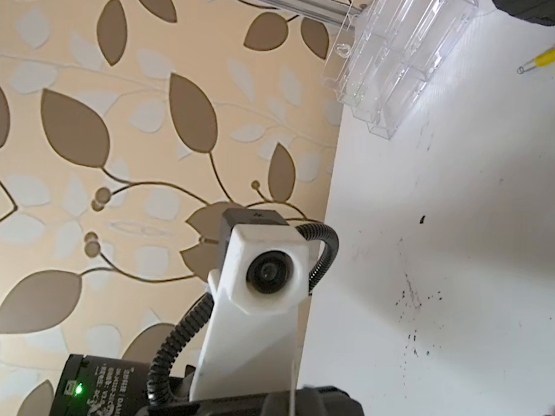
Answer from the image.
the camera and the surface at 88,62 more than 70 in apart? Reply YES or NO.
NO
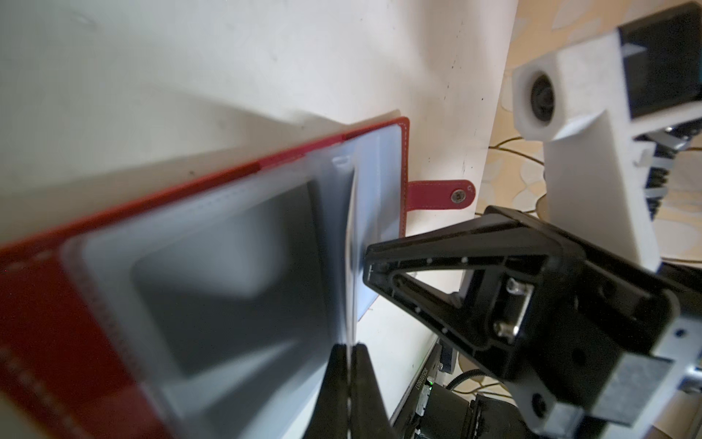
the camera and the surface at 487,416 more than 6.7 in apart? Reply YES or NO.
YES
